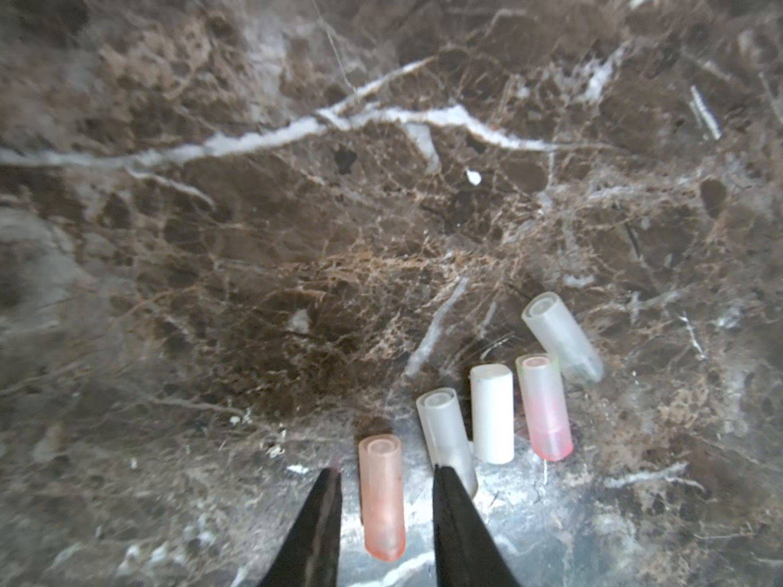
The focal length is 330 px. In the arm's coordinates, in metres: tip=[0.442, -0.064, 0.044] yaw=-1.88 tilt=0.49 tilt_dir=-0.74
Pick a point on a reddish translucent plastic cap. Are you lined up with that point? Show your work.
Reddish translucent plastic cap: at (382, 495)
Going straight down, the gripper lands at: (376, 456)
Error right in the picture ≈ 0.002 m
Error up in the picture ≈ -0.013 m
Picture right, in the arm's axes = (cos(yaw), sin(yaw)) = (cos(-1.88), sin(-1.88)) = (-0.304, -0.953)
Picture up, in the arm's axes = (-sin(yaw), cos(yaw)) = (0.953, -0.304)
Move = error right × picture right + error up × picture up = 0.002 × (-0.304, -0.953) + (-0.013) × (0.953, -0.304) = (-0.013, 0.002) m
Target = tip + move = (0.442, -0.064) + (-0.013, 0.002) = (0.429, -0.062) m
Length of the move = √((-0.013)² + 0.002²) = 0.013 m
Lined up (within 0.02 m)? 0.013 < 0.02, so yes
